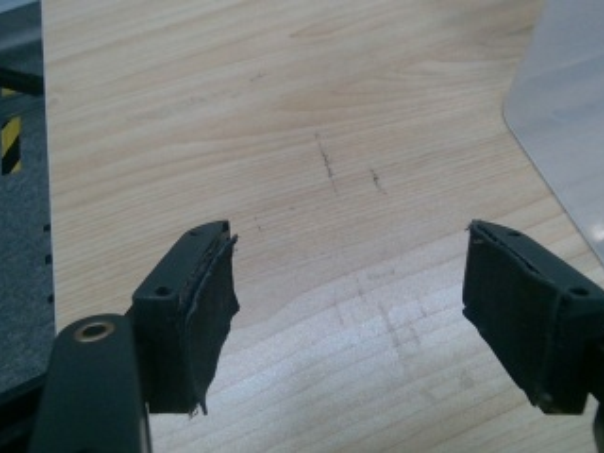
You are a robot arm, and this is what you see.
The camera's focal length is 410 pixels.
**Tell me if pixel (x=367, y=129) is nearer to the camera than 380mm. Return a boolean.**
true

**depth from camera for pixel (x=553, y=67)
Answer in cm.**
17cm

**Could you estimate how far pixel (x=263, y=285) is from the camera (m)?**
0.19m

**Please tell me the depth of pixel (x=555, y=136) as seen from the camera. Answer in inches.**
7in

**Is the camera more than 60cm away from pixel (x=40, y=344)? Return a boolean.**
true

